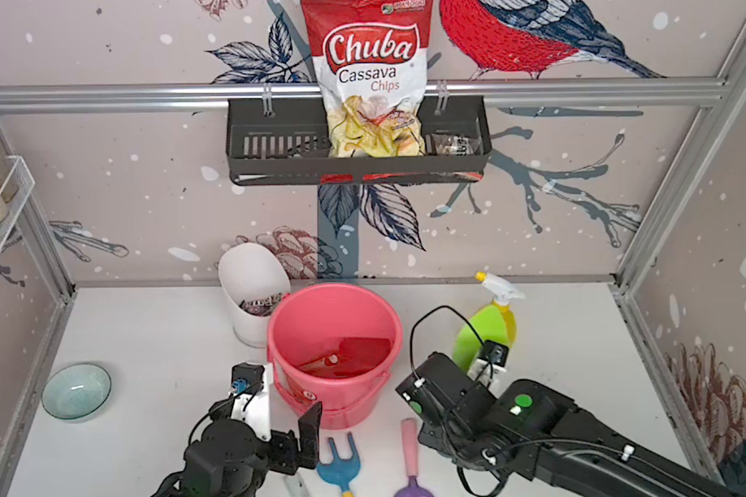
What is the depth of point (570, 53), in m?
0.94
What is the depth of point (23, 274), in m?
1.14
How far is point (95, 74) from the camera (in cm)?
94.5
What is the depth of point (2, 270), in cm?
106.6
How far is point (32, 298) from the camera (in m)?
1.18
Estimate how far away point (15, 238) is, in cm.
111.9
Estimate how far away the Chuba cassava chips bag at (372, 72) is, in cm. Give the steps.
Real size: about 16.1 cm
Opposite edges: (316, 72), (428, 72)
Apparent size = 428 - 316 = 112 px
Focal length: about 590 px
Distance = focal length * real size / apparent size = 590 * 16.1 / 112 = 84.8 cm
